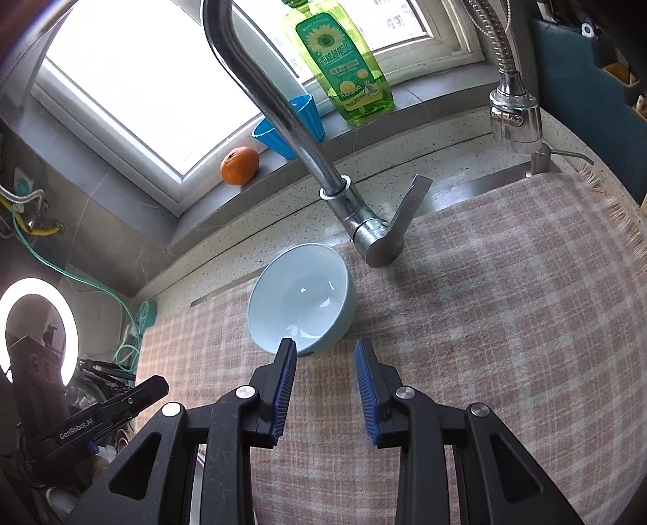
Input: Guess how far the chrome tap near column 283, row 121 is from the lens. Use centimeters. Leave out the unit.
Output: 16.9
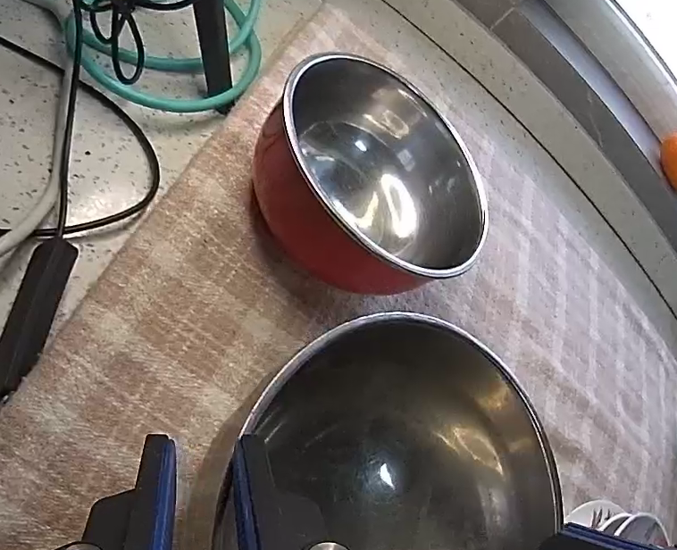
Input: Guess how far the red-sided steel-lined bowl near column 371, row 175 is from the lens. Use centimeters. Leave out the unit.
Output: 27.3
